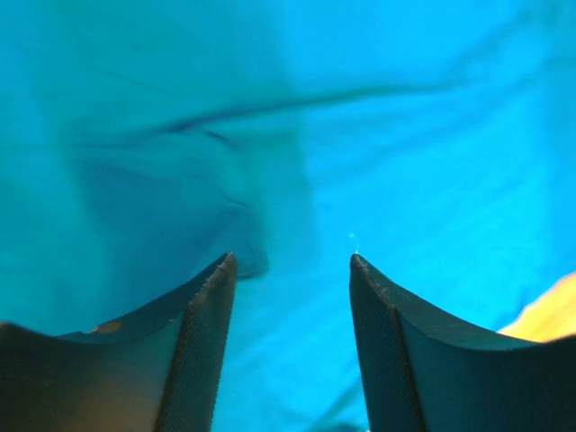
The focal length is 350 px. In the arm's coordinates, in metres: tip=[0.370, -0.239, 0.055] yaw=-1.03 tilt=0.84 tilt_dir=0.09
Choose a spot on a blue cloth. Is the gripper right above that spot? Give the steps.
Blue cloth: at (297, 135)
Going straight down, the gripper lands at: (259, 248)
Error right in the picture: about 0.020 m
Error up in the picture: about 0.059 m
Picture right, in the arm's axes = (cos(yaw), sin(yaw)) = (cos(-1.03), sin(-1.03)) = (0.515, -0.857)
Picture up, in the arm's axes = (-sin(yaw), cos(yaw)) = (0.857, 0.515)
Move = error right * picture right + error up * picture up = 0.020 * (0.515, -0.857) + 0.059 * (0.857, 0.515) = (0.061, 0.013) m
Target = tip + move = (0.370, -0.239) + (0.061, 0.013) = (0.431, -0.226) m
Distance to move = sqrt(0.061^2 + 0.013^2) = 0.062 m
Lined up (within 0.02 m)? 0.062 >= 0.02, so no
